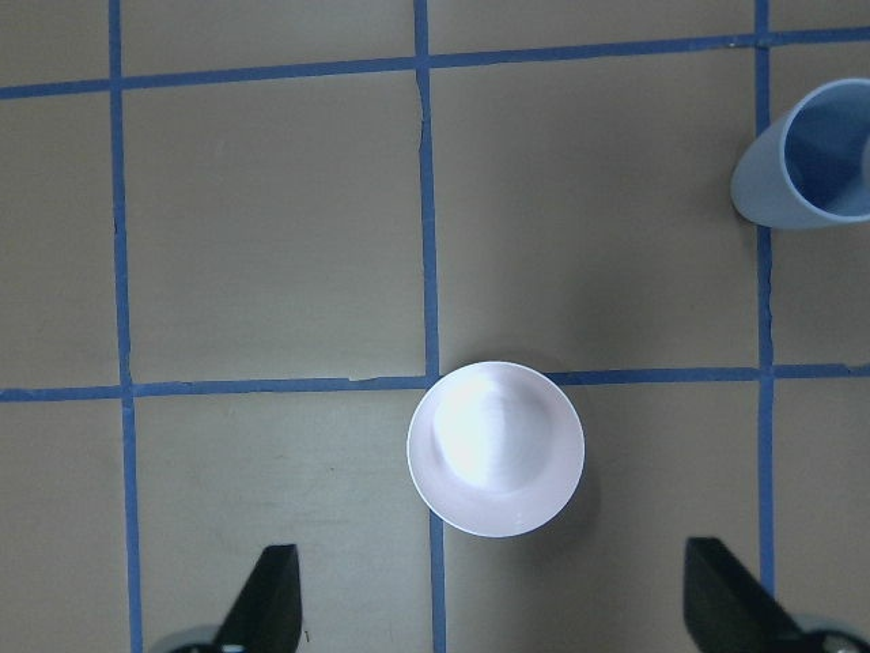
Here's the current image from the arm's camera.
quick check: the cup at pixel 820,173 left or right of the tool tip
right

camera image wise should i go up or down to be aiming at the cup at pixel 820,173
up

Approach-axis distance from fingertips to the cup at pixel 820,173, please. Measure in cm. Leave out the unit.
27.7

